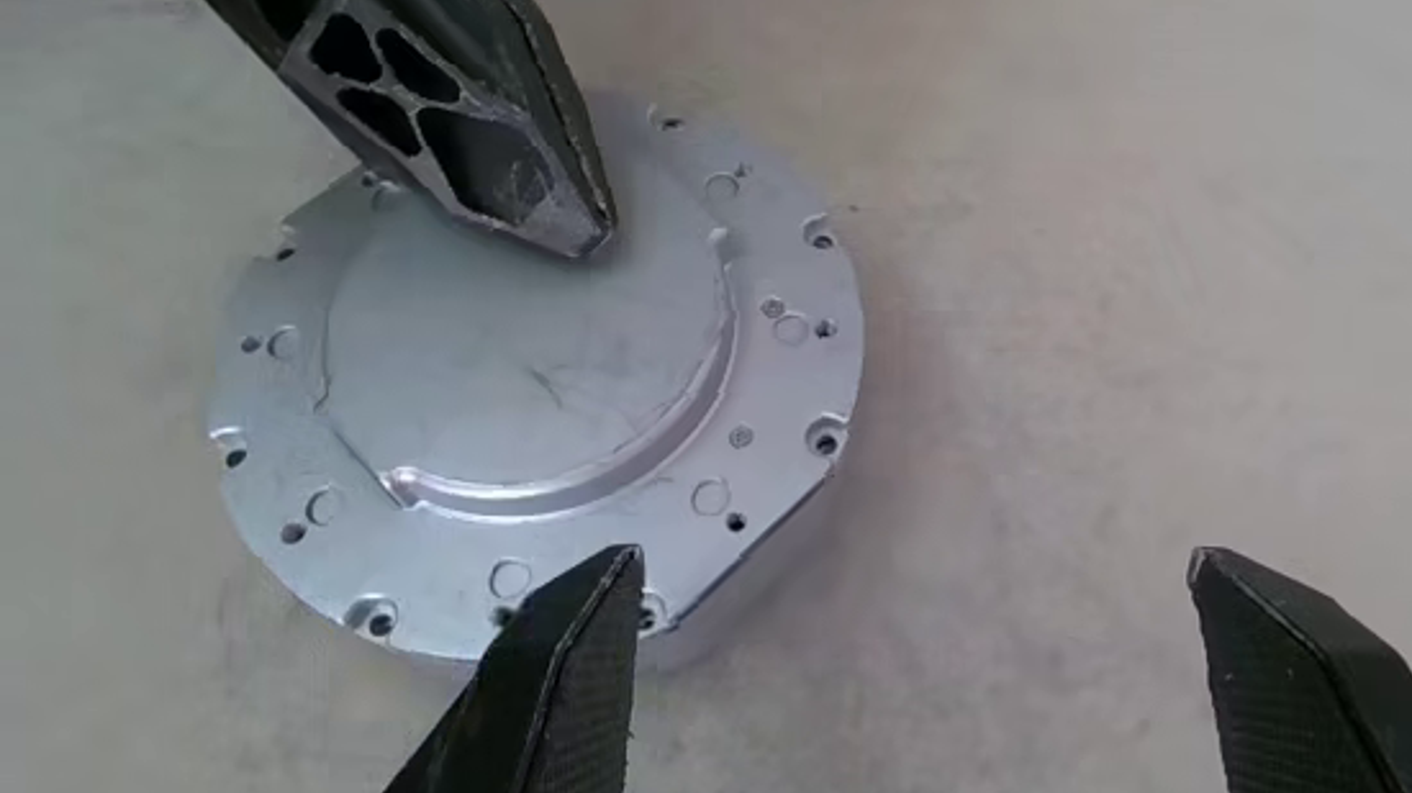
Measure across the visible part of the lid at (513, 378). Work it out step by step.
Real span ≈ 9.0 cm
Edges: (215, 390), (861, 365)
Span in pixels = √((861 − 215)² + (390 − 365)²) = 646 px
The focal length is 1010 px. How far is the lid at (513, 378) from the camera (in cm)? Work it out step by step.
Depth = focal length × real span / span in pixels = 1010 × 9.0 / 646 = 14.1 cm
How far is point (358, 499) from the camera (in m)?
0.131
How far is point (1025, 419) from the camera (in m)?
0.191
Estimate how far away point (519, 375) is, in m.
0.135
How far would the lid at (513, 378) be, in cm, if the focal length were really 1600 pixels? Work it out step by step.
Depth = focal length × real span / span in pixels = 1600 × 9.0 / 646 = 22.3 cm
